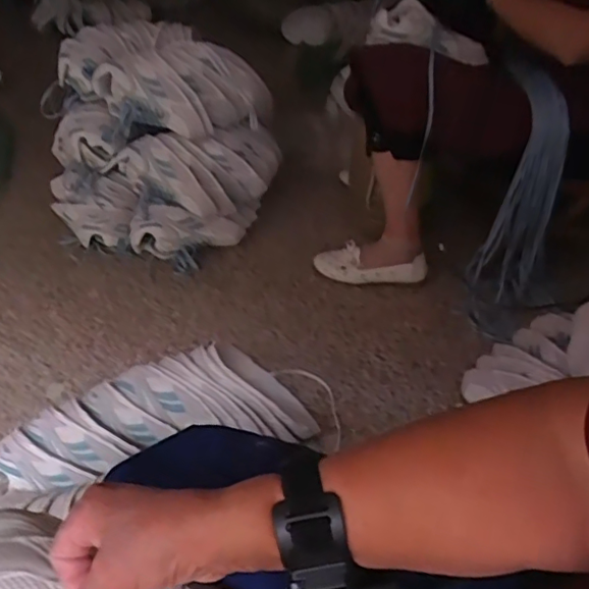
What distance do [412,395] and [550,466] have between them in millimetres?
761

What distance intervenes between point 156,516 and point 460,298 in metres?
0.982

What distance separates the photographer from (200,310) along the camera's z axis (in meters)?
1.190

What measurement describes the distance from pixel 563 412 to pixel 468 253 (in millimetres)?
1045

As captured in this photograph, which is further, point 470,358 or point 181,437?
point 470,358

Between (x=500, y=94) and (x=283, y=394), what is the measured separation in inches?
25.69

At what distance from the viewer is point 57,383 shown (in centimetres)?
103.1

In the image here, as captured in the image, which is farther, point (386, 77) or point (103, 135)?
point (103, 135)

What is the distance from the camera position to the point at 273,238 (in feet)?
4.470

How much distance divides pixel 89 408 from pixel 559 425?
70.6cm

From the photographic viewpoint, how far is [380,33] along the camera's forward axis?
1.136m

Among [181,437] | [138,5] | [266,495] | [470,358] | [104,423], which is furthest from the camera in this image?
[138,5]

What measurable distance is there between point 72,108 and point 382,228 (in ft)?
2.417

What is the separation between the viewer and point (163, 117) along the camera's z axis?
121.1cm

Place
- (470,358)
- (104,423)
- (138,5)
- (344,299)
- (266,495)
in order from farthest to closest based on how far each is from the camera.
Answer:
(138,5) → (344,299) → (470,358) → (104,423) → (266,495)

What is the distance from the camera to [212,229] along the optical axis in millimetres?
1281

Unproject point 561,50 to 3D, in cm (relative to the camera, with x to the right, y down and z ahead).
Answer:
(45.1, -41.2, 97.3)

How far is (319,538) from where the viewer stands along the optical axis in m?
0.295

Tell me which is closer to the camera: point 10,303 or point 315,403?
point 315,403

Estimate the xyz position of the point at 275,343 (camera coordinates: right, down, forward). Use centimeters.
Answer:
(-3.7, 9.6, 111.4)

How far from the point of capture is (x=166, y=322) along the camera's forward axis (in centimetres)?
116.0

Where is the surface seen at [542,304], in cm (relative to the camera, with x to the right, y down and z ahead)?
(52.4, 2.0, 121.4)

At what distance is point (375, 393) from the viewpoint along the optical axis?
1032 mm
